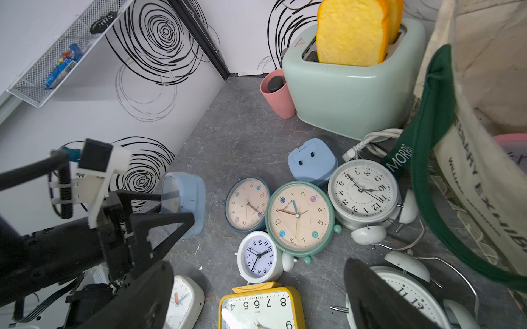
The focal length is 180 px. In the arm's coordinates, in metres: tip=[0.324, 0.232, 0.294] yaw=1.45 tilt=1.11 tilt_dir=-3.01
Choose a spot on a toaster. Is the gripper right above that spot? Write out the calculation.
Toaster: pixel (352, 101)
Spot straight below the gripper: (335, 288)
Offset right in the image ≈ 0.096 m
Offset up in the image ≈ 0.245 m
Image right, in the arm's axes = (cos(yaw), sin(yaw)) = (cos(1.45), sin(1.45)) = (0.121, 0.993)
Image up, in the arm's axes = (-sin(yaw), cos(yaw)) = (-0.993, 0.121)
Move = offset right · image right + offset up · image up = 0.096 · (0.121, 0.993) + 0.245 · (-0.993, 0.121) = (-0.232, 0.125) m
New position = tip + move = (0.324, 0.232) + (-0.232, 0.125) = (0.092, 0.357) m
Length of the move = √((-0.232)² + 0.125²) = 0.264 m
Lined up (within 0.02 m)? 0.264 ≥ 0.02, so no
